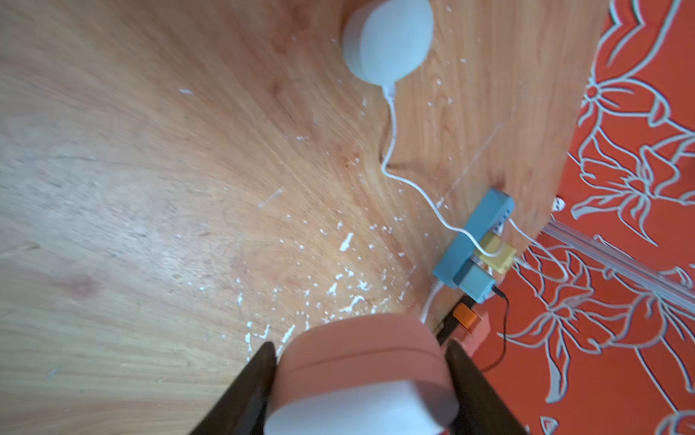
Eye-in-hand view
the point at [331, 38] distance from lens ... 151 mm.
closer: the pale pink oval plastic case at [360, 380] or the pale grey-blue oval case at [386, 38] ... The pale pink oval plastic case.
distance to the point at [246, 238] minus distance to the point at [269, 20] ... 55 mm.
nearer of the point at [95, 147] and the point at [473, 28] ... The point at [95, 147].
the point at [368, 143] camera range ... 207 mm.
